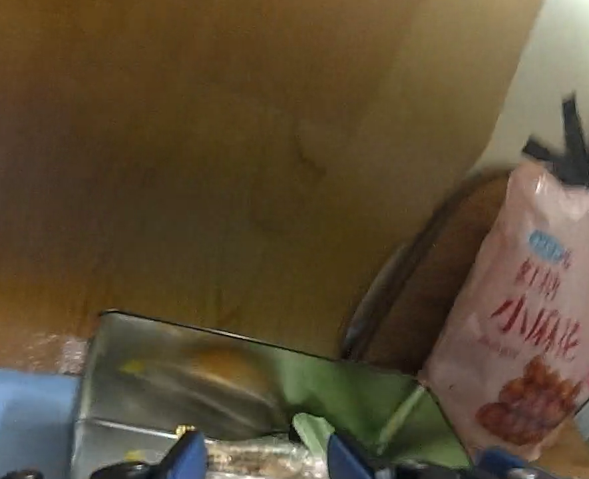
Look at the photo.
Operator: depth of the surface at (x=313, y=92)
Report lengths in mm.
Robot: 265 mm
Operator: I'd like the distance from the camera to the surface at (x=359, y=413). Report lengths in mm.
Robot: 300 mm
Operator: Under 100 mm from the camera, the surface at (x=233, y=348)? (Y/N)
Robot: N
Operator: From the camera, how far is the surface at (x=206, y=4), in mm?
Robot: 225 mm
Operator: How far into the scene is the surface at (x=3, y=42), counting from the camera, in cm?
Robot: 20.1 cm
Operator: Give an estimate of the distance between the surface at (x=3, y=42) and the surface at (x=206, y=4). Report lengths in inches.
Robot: 4.0 in
